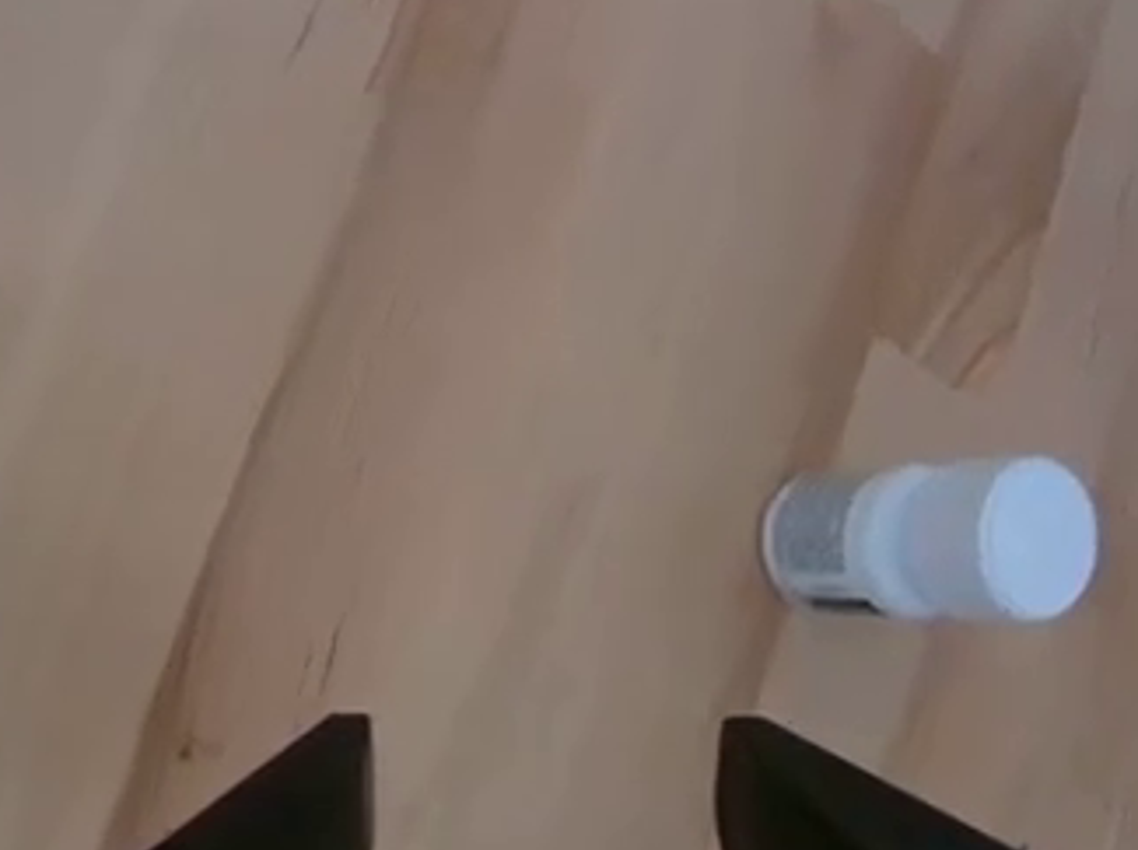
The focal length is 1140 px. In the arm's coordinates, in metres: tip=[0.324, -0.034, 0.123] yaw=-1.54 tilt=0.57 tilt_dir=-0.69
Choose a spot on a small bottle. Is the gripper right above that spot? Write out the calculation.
Small bottle: at (961, 536)
Going straight down, the gripper lands at: (257, 717)
Error right in the image ≈ 0.128 m
Error up in the image ≈ 0.036 m
Image right, in the arm's axes = (cos(yaw), sin(yaw)) = (cos(-1.54), sin(-1.54)) = (0.031, -1.000)
Image up, in the arm's axes = (-sin(yaw), cos(yaw)) = (1.000, 0.031)
Move = error right × image right + error up × image up = 0.128 × (0.031, -1.000) + 0.036 × (1.000, 0.031) = (0.040, -0.127) m
New position = tip + move = (0.324, -0.034) + (0.040, -0.127) = (0.364, -0.161) m
Length of the move = √(0.040² + (-0.127)²) = 0.133 m
Lined up (within 0.02 m)? 0.133 ≥ 0.02, so no
